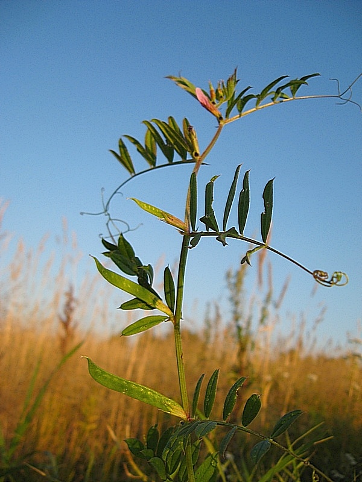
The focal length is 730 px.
Along the camera's viewing axis, the pink flower at (207, 103) is 31 cm out.
The camera depth at the green stem at (179, 349) is 29 cm.
